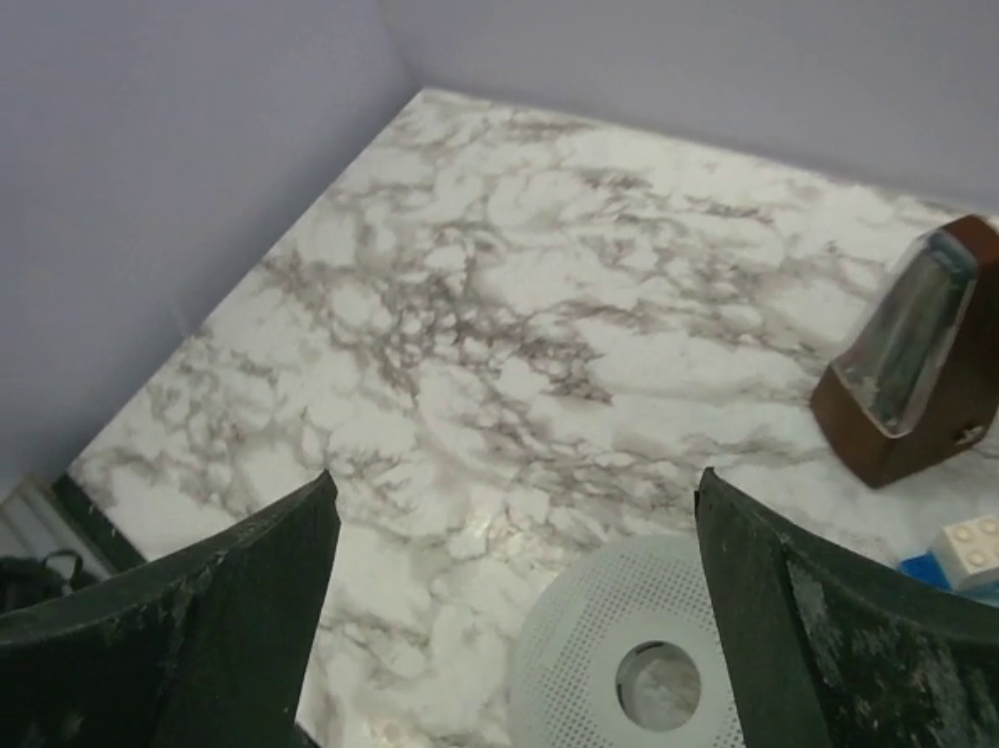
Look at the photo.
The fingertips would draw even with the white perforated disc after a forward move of 11.1 centimetres.
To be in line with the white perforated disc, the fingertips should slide 6.9 centimetres to the right.
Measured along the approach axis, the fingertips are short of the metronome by 19.9 centimetres.
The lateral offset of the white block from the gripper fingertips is 26.7 centimetres to the right.
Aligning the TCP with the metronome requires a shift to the right.
